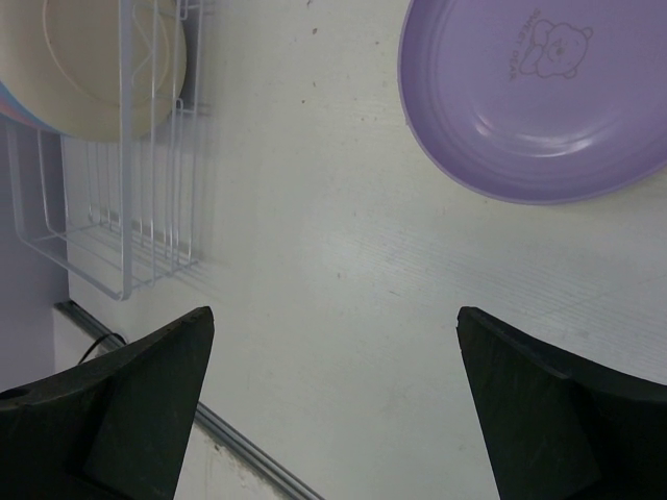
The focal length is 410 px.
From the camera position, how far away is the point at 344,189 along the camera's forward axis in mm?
385

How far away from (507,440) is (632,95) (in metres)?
0.231

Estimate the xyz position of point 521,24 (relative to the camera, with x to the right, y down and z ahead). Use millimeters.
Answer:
(121, -151, 268)

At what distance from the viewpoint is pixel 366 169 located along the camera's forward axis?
0.368m

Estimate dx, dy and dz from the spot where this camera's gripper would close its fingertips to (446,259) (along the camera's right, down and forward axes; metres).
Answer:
(0.090, -0.017, 0.187)

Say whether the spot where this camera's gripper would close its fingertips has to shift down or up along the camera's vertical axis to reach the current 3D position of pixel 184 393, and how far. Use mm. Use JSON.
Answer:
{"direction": "down", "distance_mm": 19}

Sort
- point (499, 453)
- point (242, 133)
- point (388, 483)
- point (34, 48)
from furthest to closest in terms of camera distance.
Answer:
point (242, 133) > point (388, 483) > point (34, 48) > point (499, 453)

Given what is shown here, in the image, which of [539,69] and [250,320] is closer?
[539,69]

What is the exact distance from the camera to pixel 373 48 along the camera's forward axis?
346 millimetres

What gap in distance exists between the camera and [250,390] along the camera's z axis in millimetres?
514

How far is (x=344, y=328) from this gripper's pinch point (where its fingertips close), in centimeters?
26.7

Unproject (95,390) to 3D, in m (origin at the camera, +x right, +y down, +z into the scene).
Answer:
(-0.046, 0.026, 0.078)

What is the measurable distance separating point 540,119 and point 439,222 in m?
0.105

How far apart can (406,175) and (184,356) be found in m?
0.265

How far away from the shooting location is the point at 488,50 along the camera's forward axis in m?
0.282

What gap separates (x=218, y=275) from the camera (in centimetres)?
51.7

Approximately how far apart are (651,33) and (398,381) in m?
0.311

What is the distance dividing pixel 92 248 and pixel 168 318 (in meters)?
0.240

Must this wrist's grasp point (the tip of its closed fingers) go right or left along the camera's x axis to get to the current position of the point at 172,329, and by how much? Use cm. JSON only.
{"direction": "left", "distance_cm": 4.6}

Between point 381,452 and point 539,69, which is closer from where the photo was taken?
point 539,69

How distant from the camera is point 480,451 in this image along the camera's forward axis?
1.125 feet

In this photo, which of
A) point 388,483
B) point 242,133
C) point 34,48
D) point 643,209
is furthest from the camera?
point 242,133

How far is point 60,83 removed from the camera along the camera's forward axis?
36.0cm

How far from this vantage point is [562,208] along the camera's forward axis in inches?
11.04

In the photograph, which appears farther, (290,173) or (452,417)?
(290,173)

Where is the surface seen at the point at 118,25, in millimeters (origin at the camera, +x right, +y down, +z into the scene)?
(-208, -215, 382)

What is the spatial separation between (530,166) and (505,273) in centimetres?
8.3
